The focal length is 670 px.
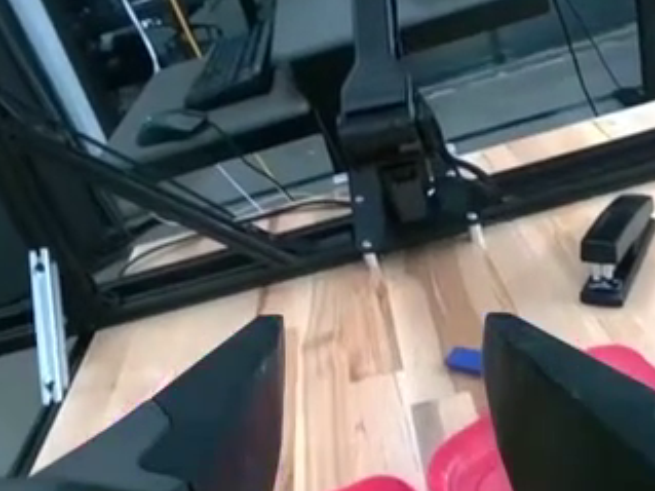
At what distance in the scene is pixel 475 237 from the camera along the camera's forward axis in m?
0.64

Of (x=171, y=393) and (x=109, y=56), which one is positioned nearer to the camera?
(x=171, y=393)

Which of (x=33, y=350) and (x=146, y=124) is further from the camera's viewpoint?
(x=146, y=124)

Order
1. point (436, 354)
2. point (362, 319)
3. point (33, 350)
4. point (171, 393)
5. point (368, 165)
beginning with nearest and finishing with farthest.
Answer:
point (171, 393) → point (436, 354) → point (362, 319) → point (368, 165) → point (33, 350)

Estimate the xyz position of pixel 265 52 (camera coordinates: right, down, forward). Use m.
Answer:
(-0.110, -0.346, 1.182)

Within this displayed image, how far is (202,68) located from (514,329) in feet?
4.13

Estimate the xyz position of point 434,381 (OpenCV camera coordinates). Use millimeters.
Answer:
(79, 100, 495)

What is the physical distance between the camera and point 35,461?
1.808 feet

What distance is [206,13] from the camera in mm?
3443

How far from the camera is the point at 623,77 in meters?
3.02

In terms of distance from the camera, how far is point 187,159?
100.3cm

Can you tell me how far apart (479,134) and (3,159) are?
2590mm

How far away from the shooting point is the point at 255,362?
0.08 m

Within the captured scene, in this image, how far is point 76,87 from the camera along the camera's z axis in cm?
341.6

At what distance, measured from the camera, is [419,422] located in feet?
1.52

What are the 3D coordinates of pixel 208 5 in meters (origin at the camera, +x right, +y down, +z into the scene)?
(-0.619, -1.253, 3.425)

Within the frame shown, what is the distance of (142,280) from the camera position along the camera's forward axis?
736mm

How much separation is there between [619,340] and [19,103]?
558 mm

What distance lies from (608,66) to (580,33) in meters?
0.39

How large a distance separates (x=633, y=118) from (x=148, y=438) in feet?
2.67

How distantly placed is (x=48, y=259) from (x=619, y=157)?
58.5cm

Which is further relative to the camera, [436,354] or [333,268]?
[333,268]

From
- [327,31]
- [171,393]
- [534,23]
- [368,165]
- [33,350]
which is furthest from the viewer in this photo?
[534,23]
